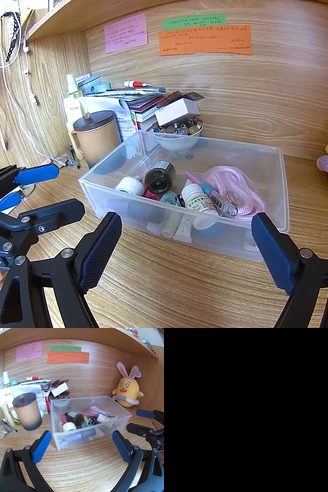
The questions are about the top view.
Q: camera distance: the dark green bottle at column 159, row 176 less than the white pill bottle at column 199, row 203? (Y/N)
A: N
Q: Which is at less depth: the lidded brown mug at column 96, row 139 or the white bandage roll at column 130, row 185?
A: white bandage roll
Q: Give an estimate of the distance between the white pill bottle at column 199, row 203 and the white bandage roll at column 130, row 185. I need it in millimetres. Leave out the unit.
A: 108
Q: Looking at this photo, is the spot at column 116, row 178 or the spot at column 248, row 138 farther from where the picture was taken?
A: spot at column 248, row 138
